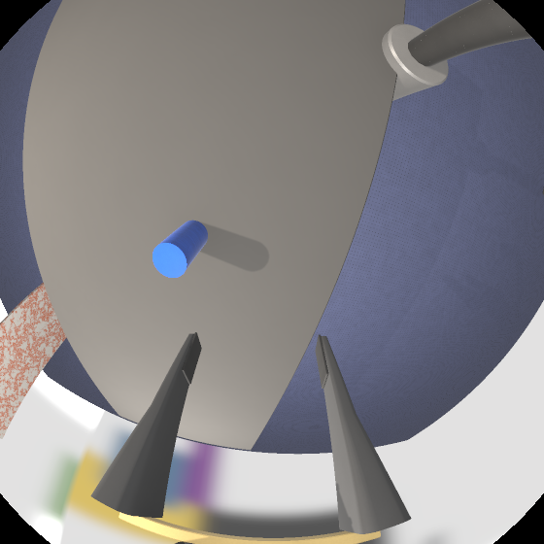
- Which has the larger depth value, the cylinder near (180, 249) or the spot at pixel (410, 234)?
A: the cylinder near (180, 249) B: the spot at pixel (410, 234)
- B: the spot at pixel (410, 234)
- Is the spot at pixel (269, 134) in front of the spot at pixel (415, 170), as seen from the camera?
A: Yes B: No
- A: Yes
- Give me the range from the camera to the spot at pixel (54, 247).
A: 0.18 m B: 0.26 m
- B: 0.26 m
- What depth would a depth sensor at the camera report for the spot at pixel (448, 289)?
A: 5.10 m B: 1.32 m C: 2.59 m
- B: 1.32 m
- Along the viewing direction, how far away is the spot at pixel (319, 142)?
A: 0.20 m B: 0.10 m
- A: 0.20 m
